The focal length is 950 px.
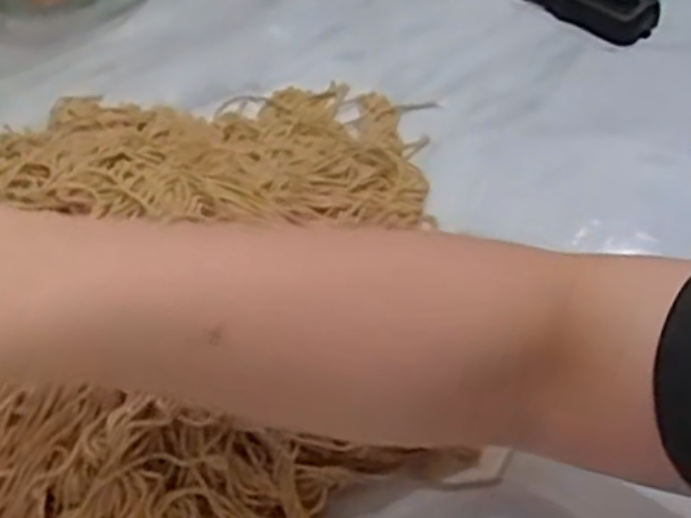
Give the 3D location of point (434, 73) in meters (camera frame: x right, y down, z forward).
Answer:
(0.060, -0.126, 0.639)

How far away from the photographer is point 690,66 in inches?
24.80

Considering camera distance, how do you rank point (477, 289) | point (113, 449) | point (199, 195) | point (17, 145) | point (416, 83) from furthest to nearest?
point (416, 83)
point (17, 145)
point (199, 195)
point (113, 449)
point (477, 289)

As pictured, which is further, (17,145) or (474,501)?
(17,145)

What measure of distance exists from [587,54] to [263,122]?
228 millimetres

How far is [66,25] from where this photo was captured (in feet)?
2.13

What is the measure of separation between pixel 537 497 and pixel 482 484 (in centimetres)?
2.6

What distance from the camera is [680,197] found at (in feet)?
1.84

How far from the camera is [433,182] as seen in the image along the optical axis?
0.57m

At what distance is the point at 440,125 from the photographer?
58.8 cm

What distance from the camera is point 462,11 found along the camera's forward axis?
0.68 meters

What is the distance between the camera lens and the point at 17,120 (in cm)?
58.9

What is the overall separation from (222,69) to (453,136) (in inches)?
6.58

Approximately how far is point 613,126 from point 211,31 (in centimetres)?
28.0

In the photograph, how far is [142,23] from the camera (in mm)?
663

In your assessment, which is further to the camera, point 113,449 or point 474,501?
point 474,501

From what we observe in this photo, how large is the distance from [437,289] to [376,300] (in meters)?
0.02

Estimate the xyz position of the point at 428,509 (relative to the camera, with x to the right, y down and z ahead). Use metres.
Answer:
(0.037, 0.112, 0.429)

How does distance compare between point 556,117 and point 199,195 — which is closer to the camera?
point 199,195

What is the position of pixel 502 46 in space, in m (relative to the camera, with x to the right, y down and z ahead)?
(0.108, -0.146, 0.645)

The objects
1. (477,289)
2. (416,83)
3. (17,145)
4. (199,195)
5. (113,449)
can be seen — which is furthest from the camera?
(416,83)

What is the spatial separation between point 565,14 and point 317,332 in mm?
428

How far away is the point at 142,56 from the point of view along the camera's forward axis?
64.5 cm
